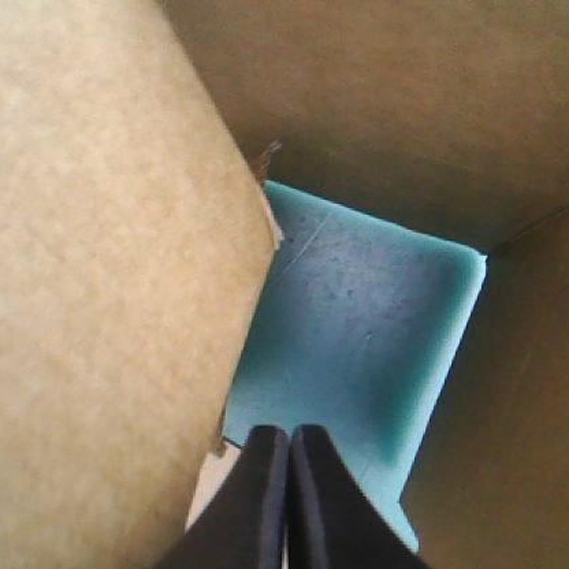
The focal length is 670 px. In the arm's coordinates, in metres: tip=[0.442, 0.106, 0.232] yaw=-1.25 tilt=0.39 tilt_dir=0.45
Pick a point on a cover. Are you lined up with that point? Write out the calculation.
Cover: at (350, 328)
Spot straight below the gripper: (301, 386)
Error right in the image ≈ 0.019 m
Error up in the image ≈ 0.023 m
Image right, in the arm's axes = (cos(yaw), sin(yaw)) = (cos(-1.25), sin(-1.25)) = (0.315, -0.949)
Image up, in the arm's axes = (-sin(yaw), cos(yaw)) = (0.949, 0.315)
Move = error right × image right + error up × image up = 0.019 × (0.315, -0.949) + 0.023 × (0.949, 0.315) = (0.028, -0.011) m
Goal = tip + move = (0.442, 0.106) + (0.028, -0.011) = (0.470, 0.095) m
Distance to move = √(0.028² + (-0.011)²) = 0.030 m
Lined up (within 0.02 m)? 0.030 ≥ 0.02, so no
